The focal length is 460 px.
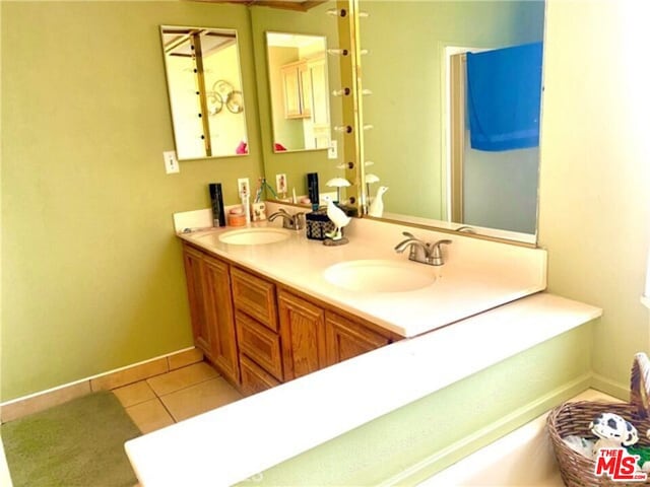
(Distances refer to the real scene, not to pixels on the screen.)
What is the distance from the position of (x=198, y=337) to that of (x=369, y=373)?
1928 millimetres

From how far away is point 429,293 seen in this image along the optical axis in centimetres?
142

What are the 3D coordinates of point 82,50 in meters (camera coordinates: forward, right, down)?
(2.25, -1.20, -0.96)

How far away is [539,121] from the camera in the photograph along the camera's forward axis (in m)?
1.35

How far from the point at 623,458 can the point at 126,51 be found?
262cm

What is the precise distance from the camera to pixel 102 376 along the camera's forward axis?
2.54 m

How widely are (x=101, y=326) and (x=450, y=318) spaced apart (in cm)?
202

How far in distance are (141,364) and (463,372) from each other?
214cm

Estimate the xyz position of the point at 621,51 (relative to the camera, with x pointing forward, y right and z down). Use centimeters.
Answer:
(114, 74, -48)

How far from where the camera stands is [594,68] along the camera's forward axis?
1.20 metres

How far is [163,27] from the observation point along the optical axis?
244 centimetres

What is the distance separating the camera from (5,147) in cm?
213

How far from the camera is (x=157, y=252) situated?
8.54 feet

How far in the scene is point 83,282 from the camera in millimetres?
2420

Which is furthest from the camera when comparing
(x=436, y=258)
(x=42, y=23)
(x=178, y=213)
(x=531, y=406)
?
(x=178, y=213)

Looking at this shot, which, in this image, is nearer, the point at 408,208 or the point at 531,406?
the point at 531,406

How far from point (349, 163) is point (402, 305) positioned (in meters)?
1.03

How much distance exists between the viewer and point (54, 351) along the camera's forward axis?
2393 mm

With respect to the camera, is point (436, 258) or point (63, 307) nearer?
point (436, 258)

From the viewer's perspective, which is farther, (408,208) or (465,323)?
(408,208)

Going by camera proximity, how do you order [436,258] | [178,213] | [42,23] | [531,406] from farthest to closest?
[178,213], [42,23], [436,258], [531,406]

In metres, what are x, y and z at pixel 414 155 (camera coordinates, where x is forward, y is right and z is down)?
(2.01, 0.40, -0.39)

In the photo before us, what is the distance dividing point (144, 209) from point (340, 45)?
136cm
